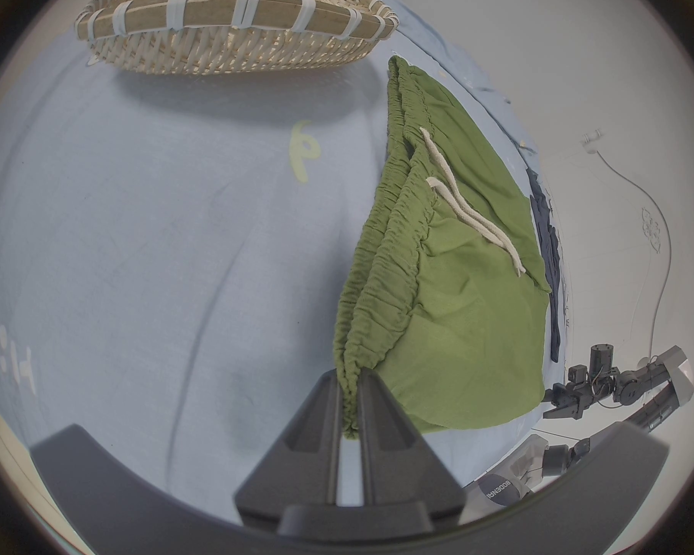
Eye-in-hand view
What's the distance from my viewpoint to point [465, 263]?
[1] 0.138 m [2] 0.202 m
1
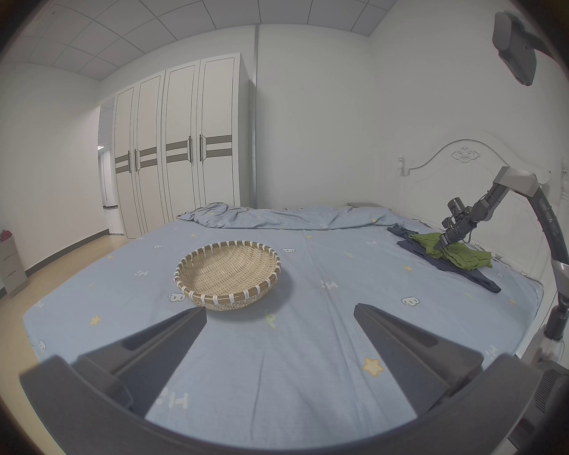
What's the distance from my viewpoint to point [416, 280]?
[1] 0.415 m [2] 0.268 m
1
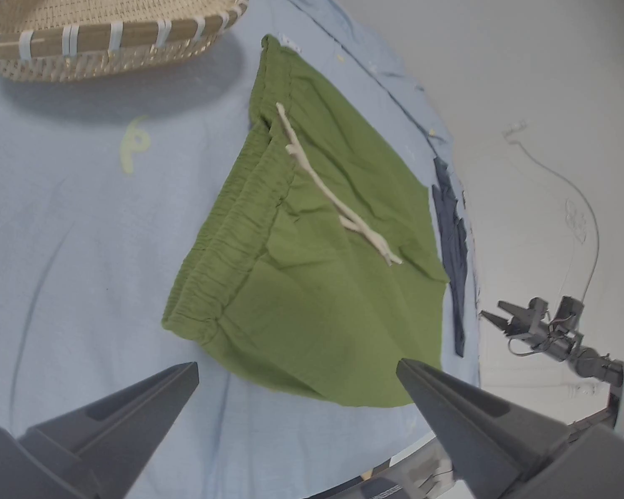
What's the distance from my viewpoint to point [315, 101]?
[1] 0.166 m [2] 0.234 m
2
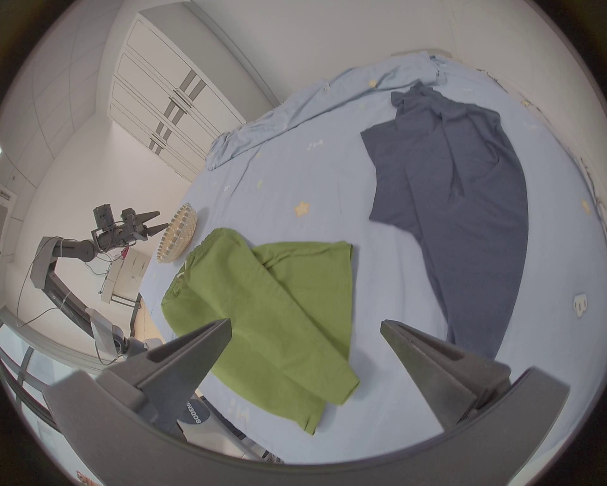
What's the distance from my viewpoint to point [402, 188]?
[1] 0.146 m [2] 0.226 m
2
